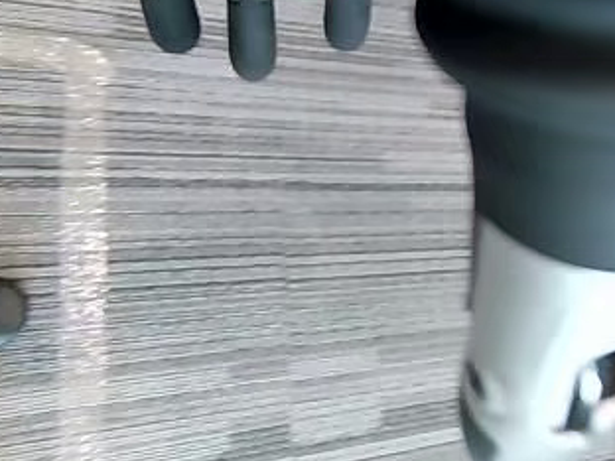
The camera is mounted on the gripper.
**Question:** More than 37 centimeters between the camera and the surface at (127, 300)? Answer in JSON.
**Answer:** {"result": true}

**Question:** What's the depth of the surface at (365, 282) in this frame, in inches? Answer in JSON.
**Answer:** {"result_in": 26.6}

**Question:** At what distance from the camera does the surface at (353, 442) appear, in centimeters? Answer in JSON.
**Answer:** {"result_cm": 66.5}

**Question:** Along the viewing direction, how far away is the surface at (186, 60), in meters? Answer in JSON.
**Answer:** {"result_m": 0.595}

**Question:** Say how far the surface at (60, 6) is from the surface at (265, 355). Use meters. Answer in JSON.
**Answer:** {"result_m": 0.397}

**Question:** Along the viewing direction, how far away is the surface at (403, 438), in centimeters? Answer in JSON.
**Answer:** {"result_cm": 69.0}

